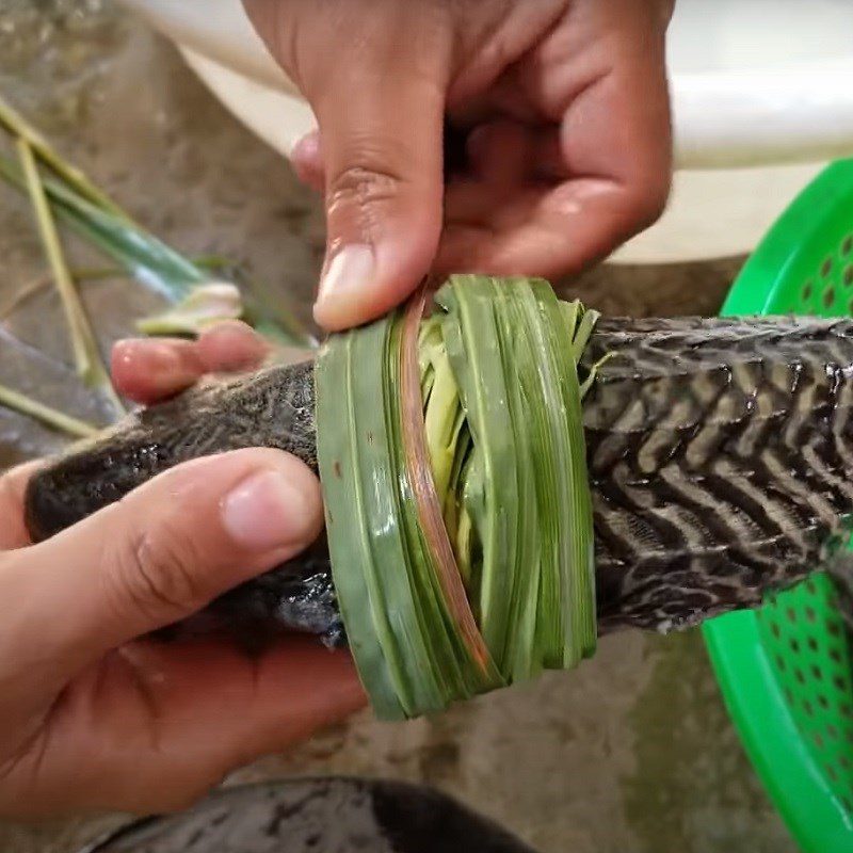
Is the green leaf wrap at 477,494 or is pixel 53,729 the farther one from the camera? Pixel 53,729, it's more distant.
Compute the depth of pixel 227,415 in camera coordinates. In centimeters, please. About 30.1 cm.
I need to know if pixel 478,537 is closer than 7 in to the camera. no
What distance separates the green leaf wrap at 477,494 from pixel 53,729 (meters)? It comes to 0.123 m.
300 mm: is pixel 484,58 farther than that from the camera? yes
